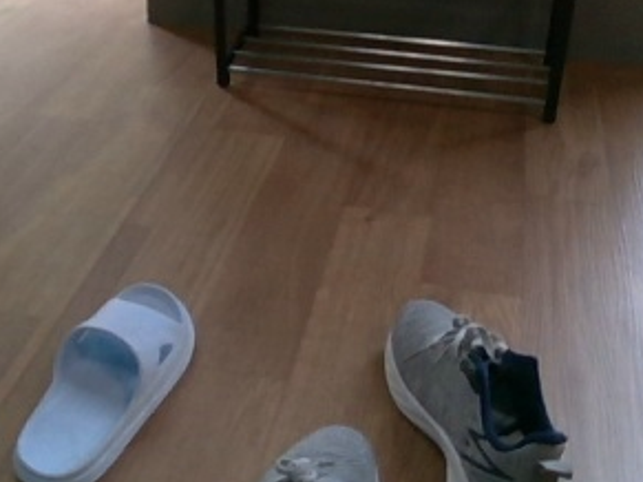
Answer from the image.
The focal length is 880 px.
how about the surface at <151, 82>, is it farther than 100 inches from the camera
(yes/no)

No.

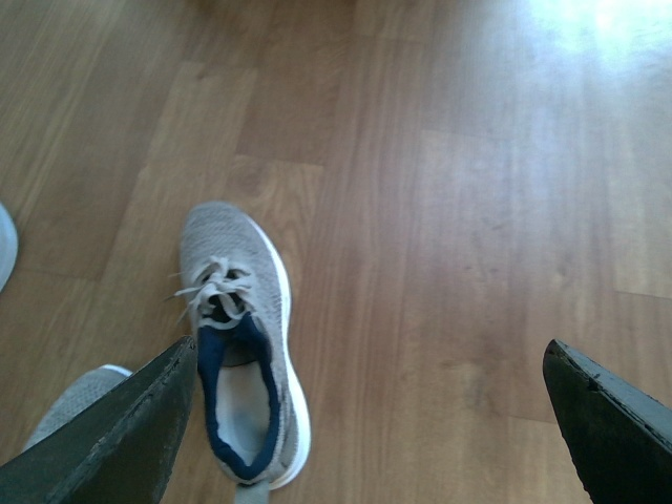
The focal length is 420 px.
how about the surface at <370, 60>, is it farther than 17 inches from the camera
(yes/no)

Yes.

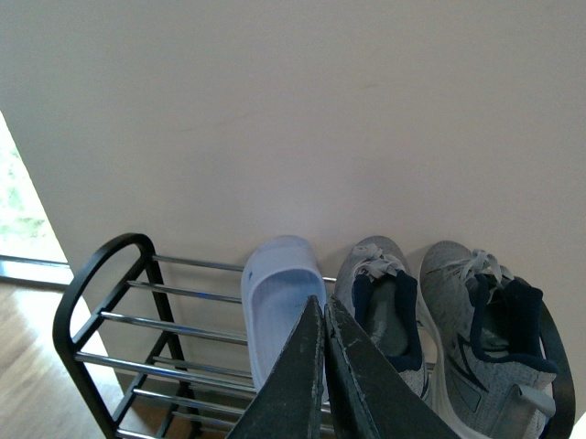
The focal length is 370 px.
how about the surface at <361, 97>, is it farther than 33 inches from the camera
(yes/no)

No.

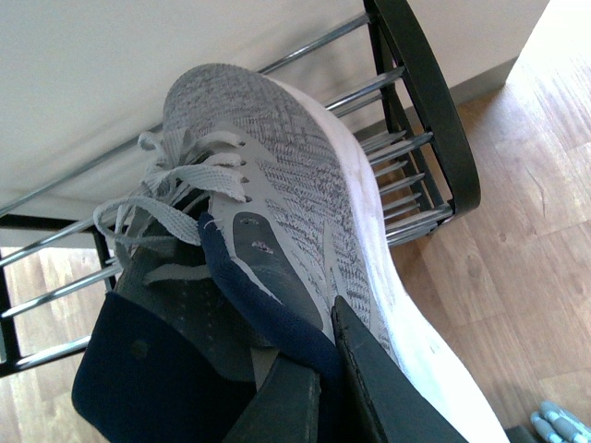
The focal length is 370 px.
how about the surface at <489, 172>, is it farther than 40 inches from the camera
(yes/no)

No.

